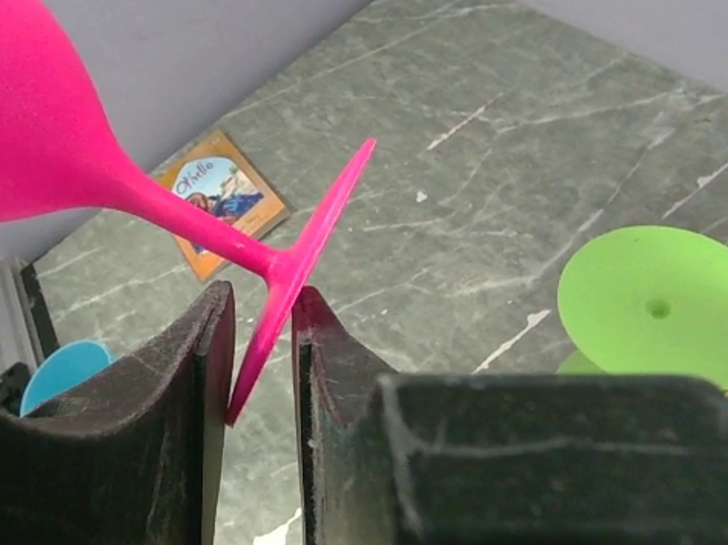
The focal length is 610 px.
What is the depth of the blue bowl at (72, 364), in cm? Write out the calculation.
True size ≈ 7.5 cm
Opposite edges: (25, 393), (104, 345)
Size in pixels = √((104 - 25)² + (393 - 345)²) = 92 px
Depth = focal length · true size / size in pixels = 610 · 7.5 / 92 = 49.7 cm
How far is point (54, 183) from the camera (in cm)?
15.0
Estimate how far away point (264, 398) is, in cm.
57.8
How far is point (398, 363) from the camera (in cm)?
54.5
